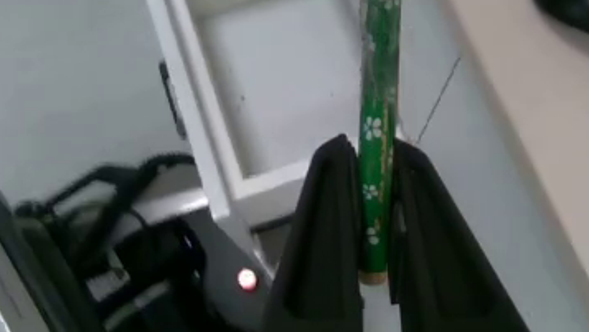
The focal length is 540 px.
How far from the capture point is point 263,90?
727 mm

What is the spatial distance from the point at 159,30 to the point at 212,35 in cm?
19.3

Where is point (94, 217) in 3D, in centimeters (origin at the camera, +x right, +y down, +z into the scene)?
(-29.2, 7.6, 81.5)

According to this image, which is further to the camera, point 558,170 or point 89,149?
point 89,149

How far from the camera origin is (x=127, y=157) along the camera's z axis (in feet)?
3.53

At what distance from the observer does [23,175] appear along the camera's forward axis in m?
1.10

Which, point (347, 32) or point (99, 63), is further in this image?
point (99, 63)

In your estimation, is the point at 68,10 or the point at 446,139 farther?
the point at 68,10

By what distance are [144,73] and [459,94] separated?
89.2 cm

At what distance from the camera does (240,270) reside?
775 millimetres

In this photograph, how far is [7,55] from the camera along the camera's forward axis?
1177mm

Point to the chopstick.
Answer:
(383,22)

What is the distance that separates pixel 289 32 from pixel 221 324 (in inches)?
16.96

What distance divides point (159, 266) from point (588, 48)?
69.7 centimetres

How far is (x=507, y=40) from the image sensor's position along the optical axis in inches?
10.68

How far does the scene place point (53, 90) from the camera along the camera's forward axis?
3.735 feet

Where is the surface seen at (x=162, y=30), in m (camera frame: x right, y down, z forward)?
(-0.135, -0.140, 0.570)

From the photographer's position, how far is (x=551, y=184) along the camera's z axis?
0.25 m
